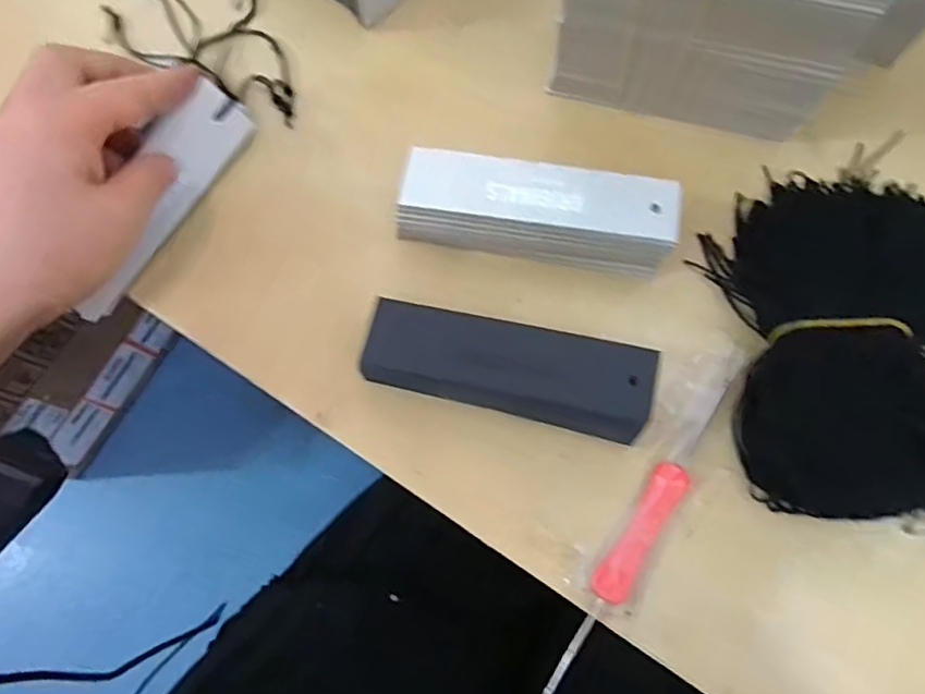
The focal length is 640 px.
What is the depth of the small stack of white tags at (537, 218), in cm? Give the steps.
Opposite edges: (398, 191), (679, 231)
Real size ~ 13.6 cm
Size in the image = sqrt((679 - 398)**2 + (231 - 191)**2) = 284 px
Depth = focal length * real size / size in the image = 640 * 13.6 / 284 = 30.6 cm
